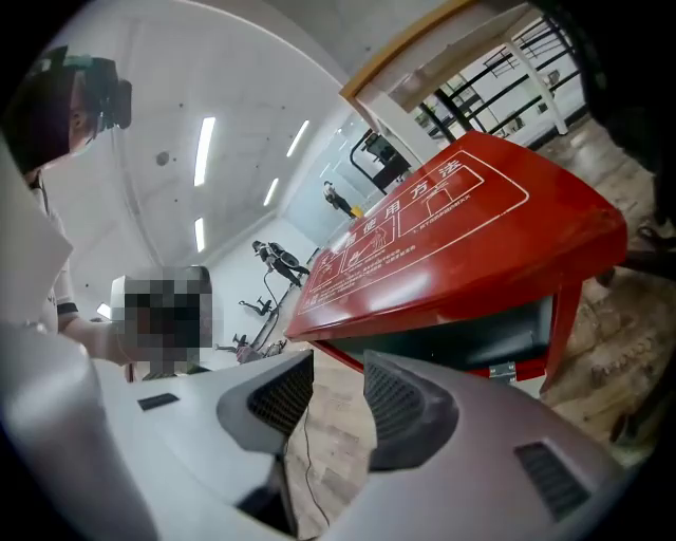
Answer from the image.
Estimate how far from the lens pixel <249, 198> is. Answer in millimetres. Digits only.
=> 5345
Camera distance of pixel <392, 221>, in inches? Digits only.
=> 6.4
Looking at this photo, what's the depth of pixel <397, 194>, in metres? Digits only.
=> 0.185
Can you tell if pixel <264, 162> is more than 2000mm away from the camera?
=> yes
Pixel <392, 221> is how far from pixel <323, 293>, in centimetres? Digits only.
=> 12.5
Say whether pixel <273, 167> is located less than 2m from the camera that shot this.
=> no
